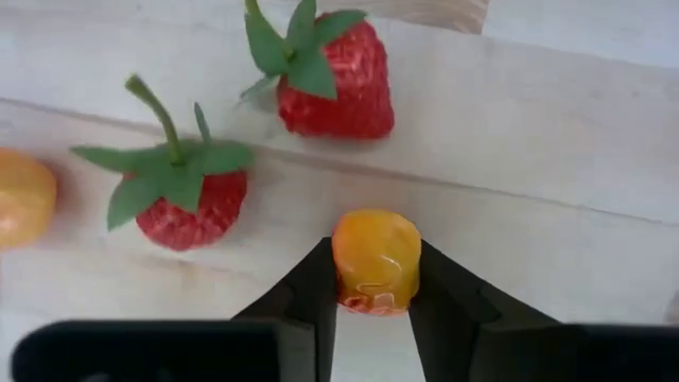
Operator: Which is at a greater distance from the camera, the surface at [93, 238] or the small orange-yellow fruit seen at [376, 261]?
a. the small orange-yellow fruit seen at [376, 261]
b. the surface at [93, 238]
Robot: b.
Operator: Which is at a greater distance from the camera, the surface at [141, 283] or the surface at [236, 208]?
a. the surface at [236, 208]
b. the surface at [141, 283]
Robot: b.
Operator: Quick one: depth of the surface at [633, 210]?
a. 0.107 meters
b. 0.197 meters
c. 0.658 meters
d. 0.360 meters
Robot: a.
